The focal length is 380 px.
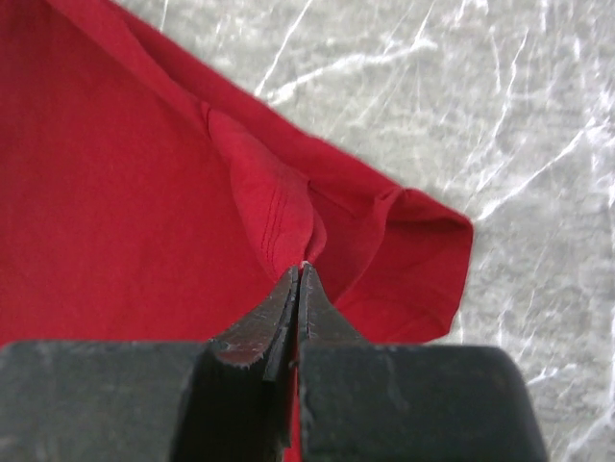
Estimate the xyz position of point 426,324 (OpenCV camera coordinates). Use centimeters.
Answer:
(9.5, 8.2, 32.2)

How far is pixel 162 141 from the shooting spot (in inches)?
14.93

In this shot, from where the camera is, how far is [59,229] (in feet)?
1.249

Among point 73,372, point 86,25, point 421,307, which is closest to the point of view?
point 73,372

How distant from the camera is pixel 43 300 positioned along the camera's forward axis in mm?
372

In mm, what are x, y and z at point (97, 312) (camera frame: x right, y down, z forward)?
(-211, 81, 363)

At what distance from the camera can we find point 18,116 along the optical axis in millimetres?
405

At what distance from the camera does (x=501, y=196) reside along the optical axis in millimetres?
337

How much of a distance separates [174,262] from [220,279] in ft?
0.162

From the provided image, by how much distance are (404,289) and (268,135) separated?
0.623 ft

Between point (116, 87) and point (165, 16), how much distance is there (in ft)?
0.306

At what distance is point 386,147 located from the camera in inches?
13.98

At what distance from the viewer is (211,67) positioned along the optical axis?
38.9cm

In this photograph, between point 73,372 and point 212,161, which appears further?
point 212,161

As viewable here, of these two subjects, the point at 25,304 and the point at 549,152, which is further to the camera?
the point at 25,304

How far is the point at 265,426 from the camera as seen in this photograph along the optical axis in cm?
6.3

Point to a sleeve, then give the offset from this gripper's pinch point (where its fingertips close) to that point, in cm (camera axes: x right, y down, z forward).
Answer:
[413, 260], offset (9.1, 0.9, 18.0)

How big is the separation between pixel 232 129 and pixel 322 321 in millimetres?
277
